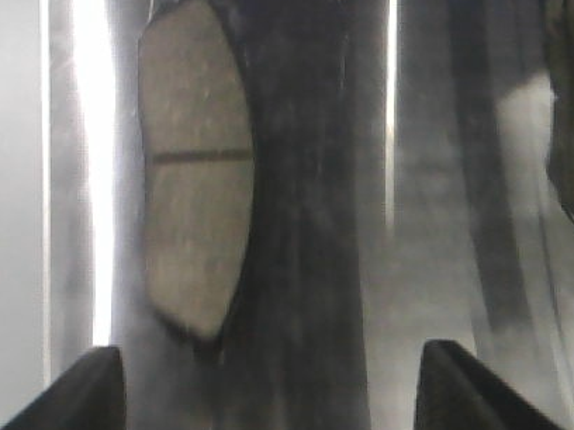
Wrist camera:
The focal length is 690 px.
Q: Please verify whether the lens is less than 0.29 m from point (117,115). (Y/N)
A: Y
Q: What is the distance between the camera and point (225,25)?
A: around 0.228 m
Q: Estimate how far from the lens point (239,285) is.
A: around 0.218 m
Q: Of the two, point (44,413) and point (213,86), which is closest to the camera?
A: point (44,413)
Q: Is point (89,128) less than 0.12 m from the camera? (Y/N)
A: N
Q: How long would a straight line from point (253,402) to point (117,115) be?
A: around 0.101 m
